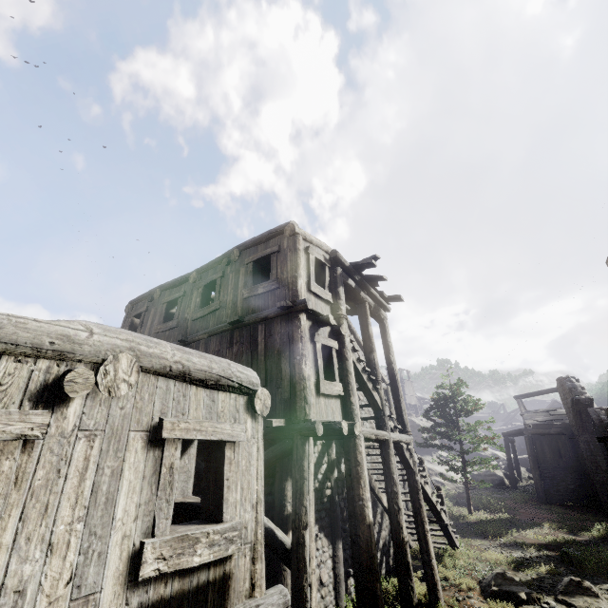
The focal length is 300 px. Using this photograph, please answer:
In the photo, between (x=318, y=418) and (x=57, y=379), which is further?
(x=318, y=418)

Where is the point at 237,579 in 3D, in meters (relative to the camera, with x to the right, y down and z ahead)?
(-0.82, 3.36, 3.72)

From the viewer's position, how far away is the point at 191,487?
17.2ft

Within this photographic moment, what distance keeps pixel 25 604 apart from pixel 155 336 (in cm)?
958

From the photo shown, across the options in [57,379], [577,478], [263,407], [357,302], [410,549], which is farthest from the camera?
[577,478]

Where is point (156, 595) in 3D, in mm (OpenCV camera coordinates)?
(-1427, 2814, 2938)

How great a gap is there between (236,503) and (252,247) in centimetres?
737

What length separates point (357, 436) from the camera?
789cm

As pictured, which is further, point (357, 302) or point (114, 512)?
point (357, 302)

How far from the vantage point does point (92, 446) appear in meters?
2.83

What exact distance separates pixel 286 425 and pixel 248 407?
1989mm

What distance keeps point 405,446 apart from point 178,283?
33.5 feet

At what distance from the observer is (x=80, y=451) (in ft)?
9.00

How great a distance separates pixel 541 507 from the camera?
814 inches

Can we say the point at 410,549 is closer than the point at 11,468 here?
No

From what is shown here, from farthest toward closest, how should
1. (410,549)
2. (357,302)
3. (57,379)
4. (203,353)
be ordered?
(410,549) > (357,302) > (203,353) > (57,379)

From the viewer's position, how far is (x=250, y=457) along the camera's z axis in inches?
173

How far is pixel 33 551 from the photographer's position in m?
2.33

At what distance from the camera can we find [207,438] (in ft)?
12.3

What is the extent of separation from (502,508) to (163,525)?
24.8 metres

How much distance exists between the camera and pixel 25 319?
2654 mm

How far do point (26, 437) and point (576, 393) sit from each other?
90.0 feet

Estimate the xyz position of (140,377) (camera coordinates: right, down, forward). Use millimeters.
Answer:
(-1826, 820, 3387)
